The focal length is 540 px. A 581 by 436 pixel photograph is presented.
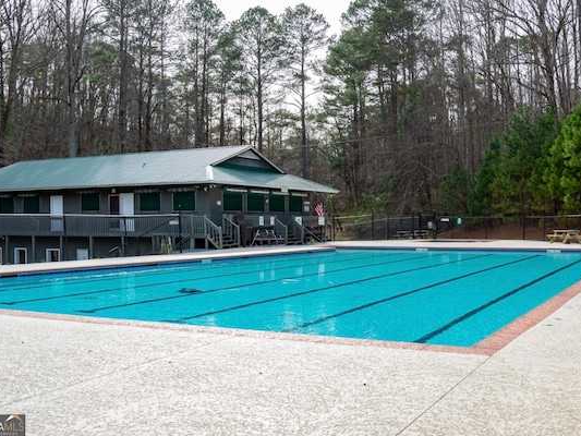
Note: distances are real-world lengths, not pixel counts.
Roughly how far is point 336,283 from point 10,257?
19.4 metres

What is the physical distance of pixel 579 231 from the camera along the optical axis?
946 inches

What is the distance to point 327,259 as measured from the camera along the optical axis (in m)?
18.3

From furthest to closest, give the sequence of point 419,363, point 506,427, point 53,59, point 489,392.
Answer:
1. point 53,59
2. point 419,363
3. point 489,392
4. point 506,427

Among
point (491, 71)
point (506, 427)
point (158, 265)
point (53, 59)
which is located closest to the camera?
point (506, 427)

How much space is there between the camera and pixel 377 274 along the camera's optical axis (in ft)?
44.5

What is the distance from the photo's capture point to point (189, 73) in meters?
41.1

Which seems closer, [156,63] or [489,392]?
[489,392]

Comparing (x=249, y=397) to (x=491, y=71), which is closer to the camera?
(x=249, y=397)

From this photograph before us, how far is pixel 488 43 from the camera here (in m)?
31.0

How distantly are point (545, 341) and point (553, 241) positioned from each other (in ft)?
61.9

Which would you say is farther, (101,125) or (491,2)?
(101,125)

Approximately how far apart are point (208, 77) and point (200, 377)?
40018 millimetres

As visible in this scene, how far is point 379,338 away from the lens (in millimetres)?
6342

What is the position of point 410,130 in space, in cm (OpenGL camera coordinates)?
(730, 534, -3286)

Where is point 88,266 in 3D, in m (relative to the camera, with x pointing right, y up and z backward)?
(-4.98, -1.20, -13.63)

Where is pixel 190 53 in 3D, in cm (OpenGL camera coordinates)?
(-743, 1218, -4066)

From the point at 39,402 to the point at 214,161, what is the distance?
2150 centimetres

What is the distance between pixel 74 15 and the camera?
35.1 meters

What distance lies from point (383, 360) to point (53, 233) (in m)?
21.4

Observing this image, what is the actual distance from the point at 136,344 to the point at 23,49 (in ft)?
122

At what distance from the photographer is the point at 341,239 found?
30651 millimetres

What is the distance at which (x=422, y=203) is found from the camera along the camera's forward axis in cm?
3271
